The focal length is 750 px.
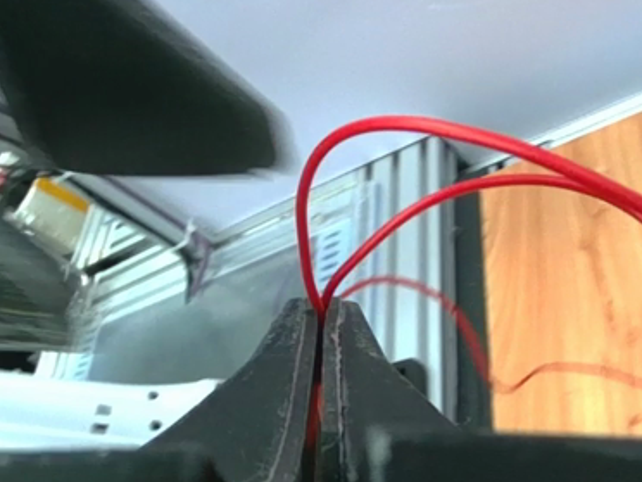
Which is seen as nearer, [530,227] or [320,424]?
[320,424]

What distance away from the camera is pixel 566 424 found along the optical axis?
44.2 cm

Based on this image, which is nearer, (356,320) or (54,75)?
(356,320)

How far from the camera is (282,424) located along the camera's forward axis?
0.084m

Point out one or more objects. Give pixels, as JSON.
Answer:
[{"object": "red cable", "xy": [573, 177]}]

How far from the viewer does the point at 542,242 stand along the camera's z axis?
51.8cm

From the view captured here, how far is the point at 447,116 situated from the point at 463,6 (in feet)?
0.370

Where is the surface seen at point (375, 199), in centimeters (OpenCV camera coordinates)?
(4.8, -3.7, 65.6)

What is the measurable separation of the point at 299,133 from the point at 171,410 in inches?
12.78

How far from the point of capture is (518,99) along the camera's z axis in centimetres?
60.0

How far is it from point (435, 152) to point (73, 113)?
0.499 metres

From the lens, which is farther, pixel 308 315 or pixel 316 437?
pixel 308 315

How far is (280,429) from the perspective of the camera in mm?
82

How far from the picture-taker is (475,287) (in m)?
0.546

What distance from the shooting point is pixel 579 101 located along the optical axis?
0.592 metres

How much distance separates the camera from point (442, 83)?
0.597 metres

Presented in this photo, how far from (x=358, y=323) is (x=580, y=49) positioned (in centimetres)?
49.0

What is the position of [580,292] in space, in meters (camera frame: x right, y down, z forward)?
(0.167, 0.033, 0.478)
